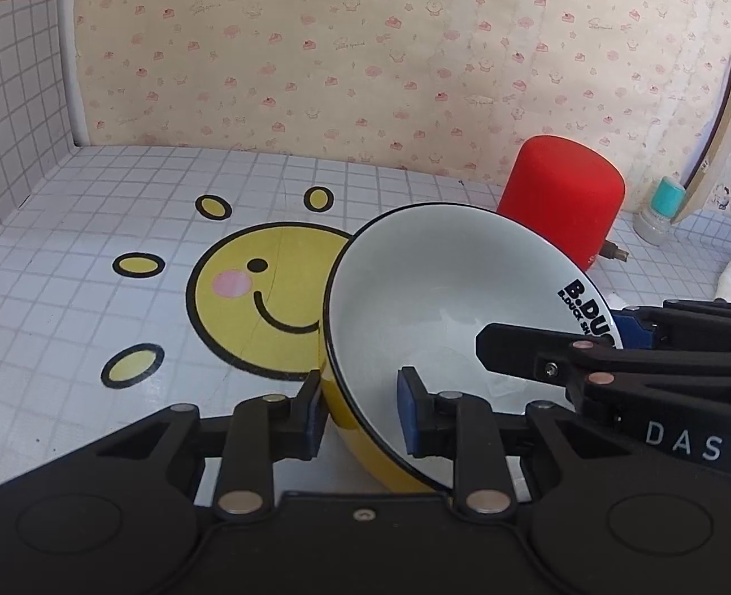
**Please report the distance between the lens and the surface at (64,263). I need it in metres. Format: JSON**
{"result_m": 0.208}

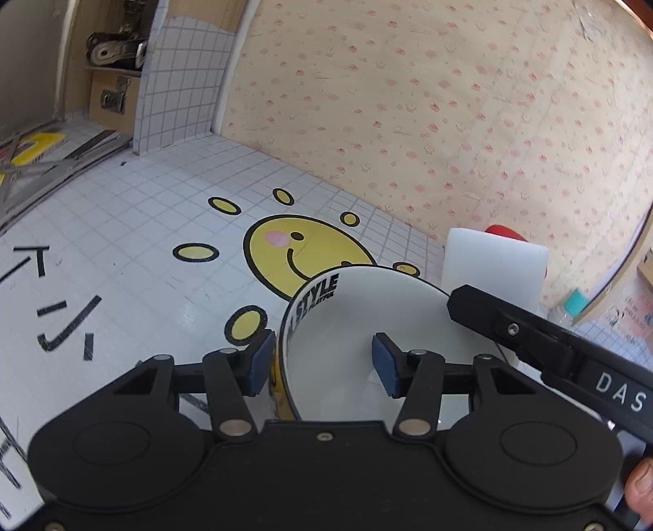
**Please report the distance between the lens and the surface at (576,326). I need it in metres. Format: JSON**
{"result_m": 0.329}

